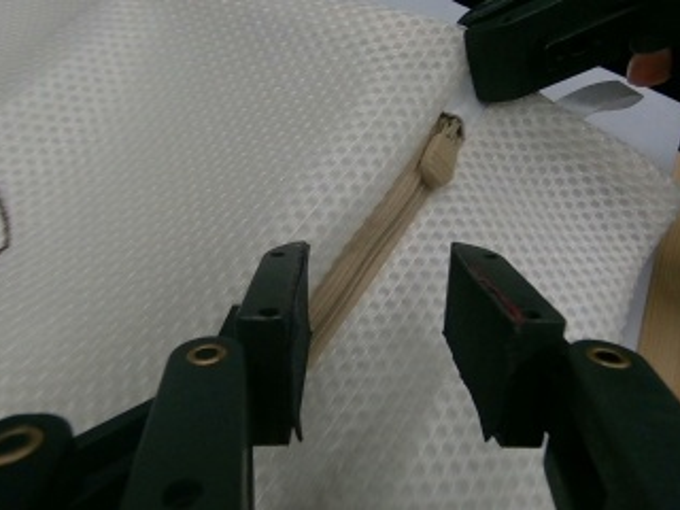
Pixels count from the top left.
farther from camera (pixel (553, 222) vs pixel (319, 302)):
pixel (553, 222)
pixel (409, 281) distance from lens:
121 millimeters
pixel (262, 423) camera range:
73 millimeters
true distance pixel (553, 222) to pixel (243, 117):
111 millimeters
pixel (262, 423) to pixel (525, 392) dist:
42 millimeters
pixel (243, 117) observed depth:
161 millimeters
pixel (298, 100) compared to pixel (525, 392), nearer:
pixel (525, 392)
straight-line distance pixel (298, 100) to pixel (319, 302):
77 millimeters
